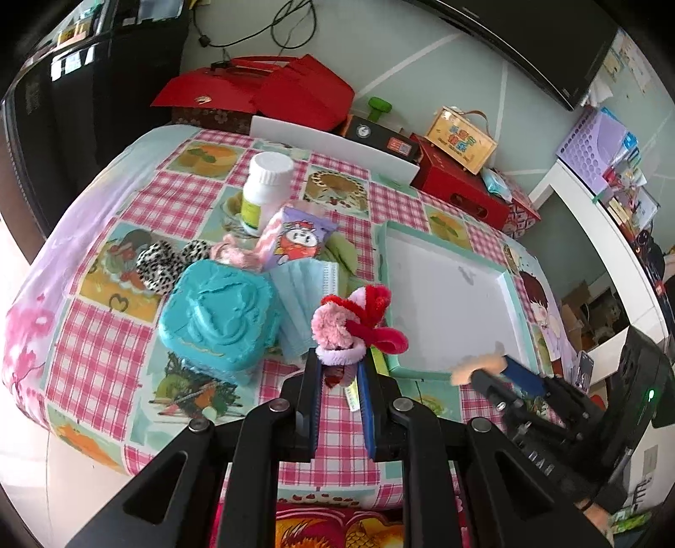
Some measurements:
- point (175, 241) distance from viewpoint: 10.7 inches
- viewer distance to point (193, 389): 7.9 inches
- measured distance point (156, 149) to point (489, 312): 26.4 inches
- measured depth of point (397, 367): 9.7 inches
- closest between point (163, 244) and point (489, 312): point (163, 244)
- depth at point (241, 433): 2.5 inches
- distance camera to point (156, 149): 13.4 inches
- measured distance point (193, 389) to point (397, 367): 7.9 inches
